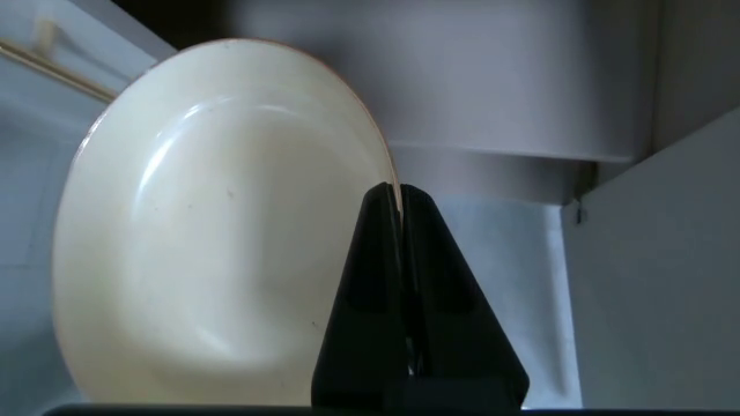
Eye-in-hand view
Measured from the camera, the closer of point <32, 318> and point <671, 378> is point <671, 378>.
Measured from the camera, the closer of point <278, 173> and point <568, 123> is point <278, 173>.
Measured from the camera, the closer of point <540, 253> and point <191, 318> is point <191, 318>.
In camera coordinates, point <116, 109> has a depth of 6 inches.
The direct distance between point <191, 318> and point <540, 253> works out to 29 inches.
